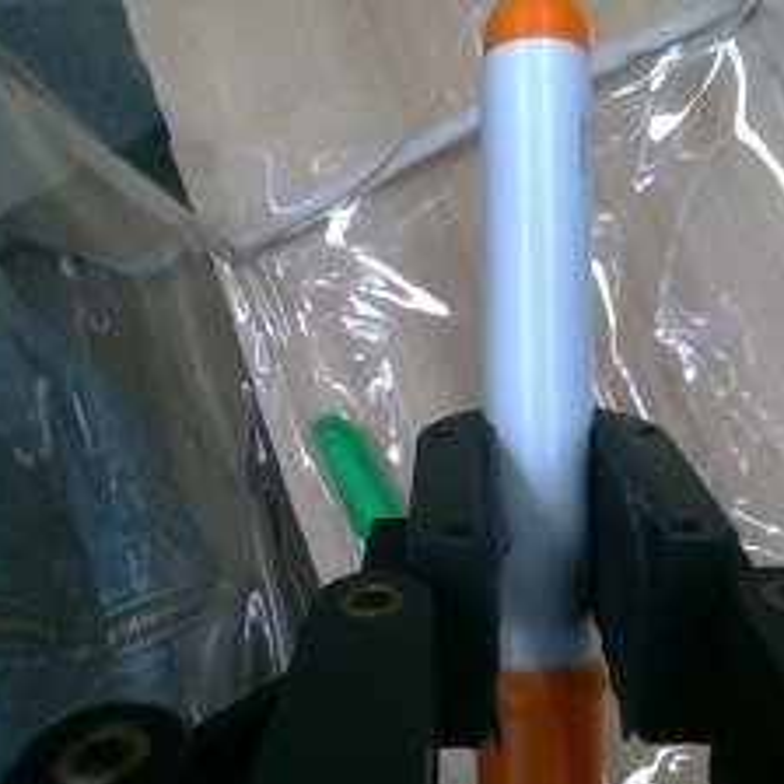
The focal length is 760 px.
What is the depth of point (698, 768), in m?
0.246
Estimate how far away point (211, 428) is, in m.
0.272
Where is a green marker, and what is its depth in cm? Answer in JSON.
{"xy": [362, 484], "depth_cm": 24.7}
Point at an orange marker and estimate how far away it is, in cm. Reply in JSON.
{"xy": [537, 771], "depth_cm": 10.0}
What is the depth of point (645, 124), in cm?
25.8
